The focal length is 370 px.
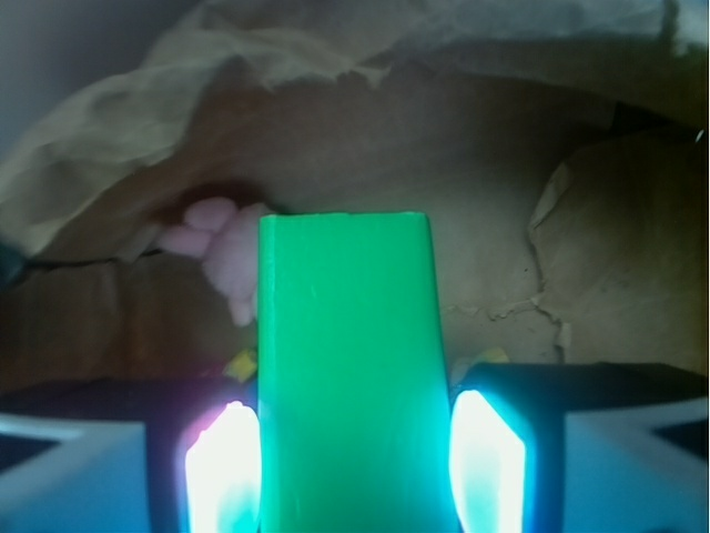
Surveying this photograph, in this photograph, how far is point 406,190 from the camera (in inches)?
6.56

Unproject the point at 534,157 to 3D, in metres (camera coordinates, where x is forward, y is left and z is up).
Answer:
(0.156, -0.086, 0.050)

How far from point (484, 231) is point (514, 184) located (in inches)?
0.95

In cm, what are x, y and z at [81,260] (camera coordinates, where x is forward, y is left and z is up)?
(13.3, 9.6, 0.4)

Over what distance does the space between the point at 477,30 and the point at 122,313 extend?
172 mm

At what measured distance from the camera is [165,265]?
179 millimetres

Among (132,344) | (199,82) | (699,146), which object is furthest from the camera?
(132,344)

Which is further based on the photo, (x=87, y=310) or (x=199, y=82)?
(x=87, y=310)

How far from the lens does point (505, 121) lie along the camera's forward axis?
15.0 centimetres

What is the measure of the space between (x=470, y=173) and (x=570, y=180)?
43 millimetres

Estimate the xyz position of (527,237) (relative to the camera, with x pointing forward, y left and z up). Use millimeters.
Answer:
(162, -85, 15)

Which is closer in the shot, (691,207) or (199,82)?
(199,82)

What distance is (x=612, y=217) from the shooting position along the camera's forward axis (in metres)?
0.15

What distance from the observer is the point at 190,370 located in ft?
0.57

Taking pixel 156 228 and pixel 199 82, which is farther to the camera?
pixel 156 228

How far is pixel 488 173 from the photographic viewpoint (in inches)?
6.37

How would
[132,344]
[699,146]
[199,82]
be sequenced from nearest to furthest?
[199,82], [699,146], [132,344]

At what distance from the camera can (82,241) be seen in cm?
12.4

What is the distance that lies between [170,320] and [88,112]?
0.420 feet

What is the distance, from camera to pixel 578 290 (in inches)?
6.26

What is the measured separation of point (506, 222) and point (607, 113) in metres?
0.06

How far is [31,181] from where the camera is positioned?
0.07m

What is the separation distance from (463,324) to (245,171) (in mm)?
117
